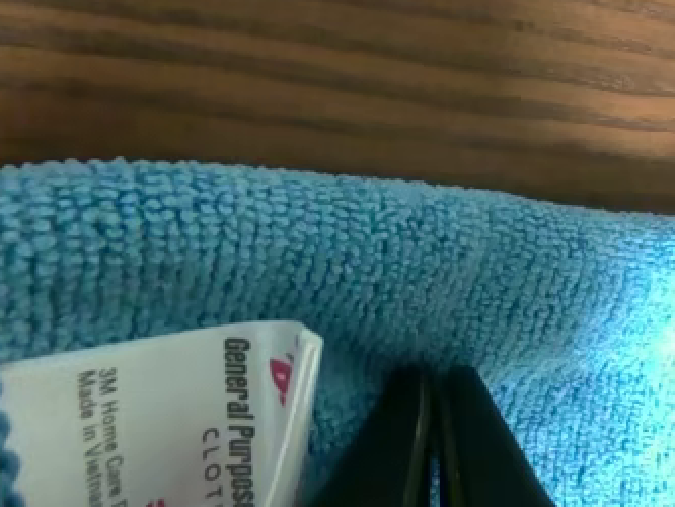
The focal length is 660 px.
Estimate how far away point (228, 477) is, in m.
0.081
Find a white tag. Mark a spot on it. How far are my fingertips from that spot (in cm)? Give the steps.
Where the fingertips would meet: pixel (420, 399), depth ≈ 9.5 cm
White tag: pixel (161, 424), depth ≈ 7.7 cm
Forward = object depth - fingertip depth = 7.7 - 9.5 = -1.8 cm
Right of the fingertips ≈ -3.0 cm
Down from the fingertips ≈ -0.3 cm
Total distance = sqrt(forward^2 + right^2 + down^2) = sqrt((-1.8)^2 + (-3.0)^2 + (-0.3)^2) = 3.5 cm
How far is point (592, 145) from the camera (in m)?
0.117
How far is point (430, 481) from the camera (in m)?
0.080
